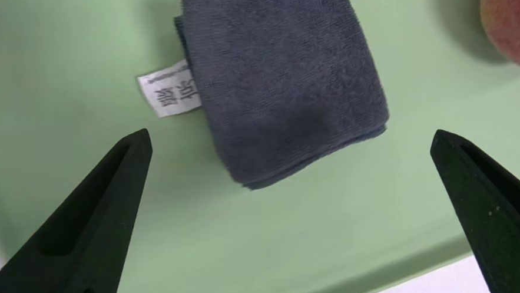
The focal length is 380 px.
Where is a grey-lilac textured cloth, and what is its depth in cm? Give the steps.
Pixel: (278, 55)
Endpoints: (200, 95), (365, 41)
Apparent size = sqrt((365 - 200)**2 + (95 - 41)**2) = 174 px
Physical size ~ 8.1 cm
Depth = focal length * physical size / apparent size = 380 * 8.1 / 174 = 17.7 cm
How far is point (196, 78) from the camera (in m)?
0.166
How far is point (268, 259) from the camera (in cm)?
22.5
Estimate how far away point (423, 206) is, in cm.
23.1
